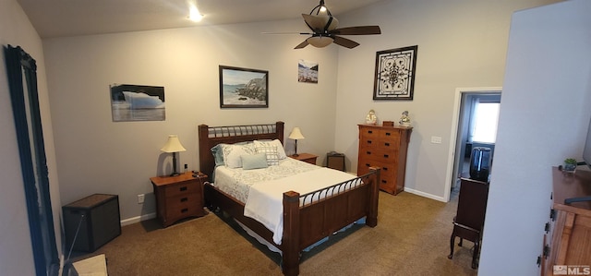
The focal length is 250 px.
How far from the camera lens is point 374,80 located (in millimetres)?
5133

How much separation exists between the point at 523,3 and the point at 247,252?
4876 millimetres

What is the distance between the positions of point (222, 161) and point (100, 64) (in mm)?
1978

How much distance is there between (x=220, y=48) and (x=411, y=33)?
11.1 feet

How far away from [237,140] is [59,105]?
230cm

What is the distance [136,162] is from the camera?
11.3 ft

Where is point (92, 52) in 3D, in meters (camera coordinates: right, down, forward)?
(-2.43, -1.03, 2.97)

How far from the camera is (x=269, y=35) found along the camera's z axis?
15.0 ft

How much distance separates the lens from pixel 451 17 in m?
4.04

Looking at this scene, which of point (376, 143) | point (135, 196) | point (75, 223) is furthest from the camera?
point (376, 143)

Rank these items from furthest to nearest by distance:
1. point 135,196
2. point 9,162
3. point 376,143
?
point 376,143 > point 135,196 > point 9,162

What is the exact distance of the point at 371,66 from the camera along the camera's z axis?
203 inches

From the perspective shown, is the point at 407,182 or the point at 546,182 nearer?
the point at 546,182

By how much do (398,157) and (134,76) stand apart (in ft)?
14.4

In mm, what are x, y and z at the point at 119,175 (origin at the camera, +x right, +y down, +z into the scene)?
(-2362, 508, 3326)

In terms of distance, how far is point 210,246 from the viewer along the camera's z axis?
2947 mm

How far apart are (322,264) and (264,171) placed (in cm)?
153

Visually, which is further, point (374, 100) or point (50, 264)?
point (374, 100)

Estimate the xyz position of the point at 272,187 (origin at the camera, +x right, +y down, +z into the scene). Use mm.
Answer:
(-268, 591, 2938)

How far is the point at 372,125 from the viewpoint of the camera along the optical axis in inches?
195

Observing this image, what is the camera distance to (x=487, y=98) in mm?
7090

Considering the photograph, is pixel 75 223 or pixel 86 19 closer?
pixel 86 19

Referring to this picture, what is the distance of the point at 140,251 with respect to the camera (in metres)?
2.83
